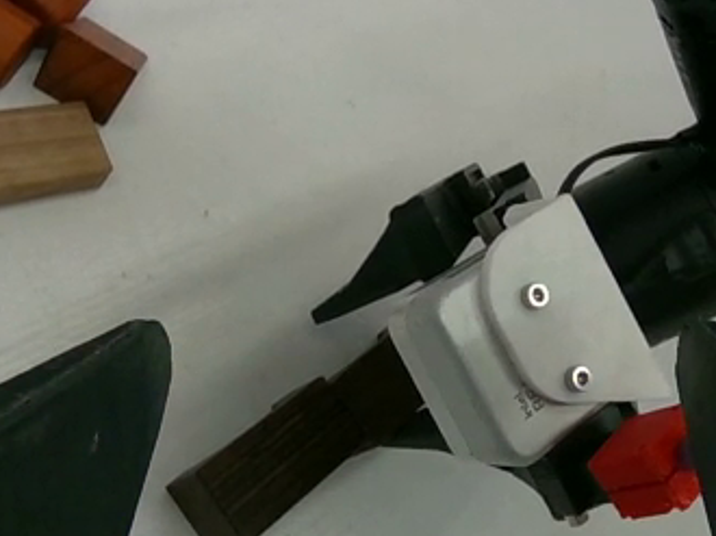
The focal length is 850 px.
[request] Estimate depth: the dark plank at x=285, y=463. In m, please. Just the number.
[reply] 0.297
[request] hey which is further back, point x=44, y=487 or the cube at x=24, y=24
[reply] cube at x=24, y=24
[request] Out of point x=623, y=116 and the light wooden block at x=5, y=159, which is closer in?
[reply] light wooden block at x=5, y=159
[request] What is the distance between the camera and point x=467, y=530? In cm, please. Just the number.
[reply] 35.9
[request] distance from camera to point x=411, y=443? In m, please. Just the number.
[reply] 0.324
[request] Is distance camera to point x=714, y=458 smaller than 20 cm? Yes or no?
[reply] yes
